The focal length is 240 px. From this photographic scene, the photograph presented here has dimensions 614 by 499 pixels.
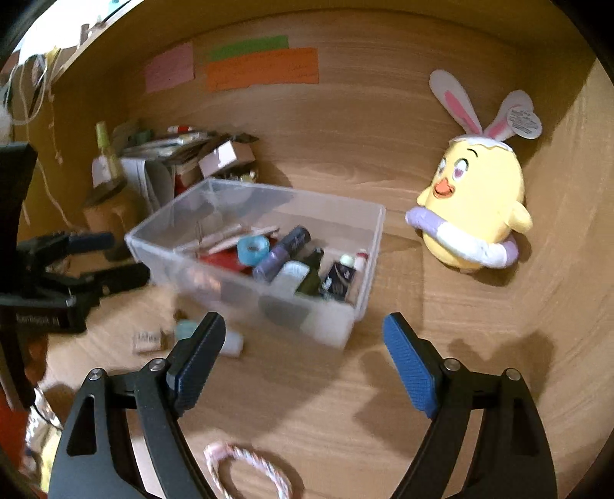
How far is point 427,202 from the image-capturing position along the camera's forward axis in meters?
0.283

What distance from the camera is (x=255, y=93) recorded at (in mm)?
331

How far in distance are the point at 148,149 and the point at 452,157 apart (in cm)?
47.0

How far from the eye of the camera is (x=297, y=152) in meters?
0.384

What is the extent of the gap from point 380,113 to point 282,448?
1.388 feet

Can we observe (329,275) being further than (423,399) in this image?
Yes

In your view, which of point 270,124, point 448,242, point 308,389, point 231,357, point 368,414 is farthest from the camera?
point 270,124

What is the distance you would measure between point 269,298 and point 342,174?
0.288 metres

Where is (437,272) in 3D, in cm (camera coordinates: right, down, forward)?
(18.0, 2.4, 28.0)

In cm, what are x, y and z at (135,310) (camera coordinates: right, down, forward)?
(-20.5, 6.8, 23.2)

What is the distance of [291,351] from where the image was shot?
0.205 meters

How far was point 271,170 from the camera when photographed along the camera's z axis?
41.7cm

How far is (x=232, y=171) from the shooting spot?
1.255 ft

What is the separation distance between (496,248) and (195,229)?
1.276 feet

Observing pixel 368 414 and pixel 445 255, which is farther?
pixel 445 255

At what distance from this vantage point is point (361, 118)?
31.8cm

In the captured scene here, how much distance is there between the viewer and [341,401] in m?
0.166

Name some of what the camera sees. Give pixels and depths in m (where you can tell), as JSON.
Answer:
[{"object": "yellow plush chick", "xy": [476, 207], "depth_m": 0.204}, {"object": "braided ring", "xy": [250, 468]}, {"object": "clear plastic bin", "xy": [338, 323]}]
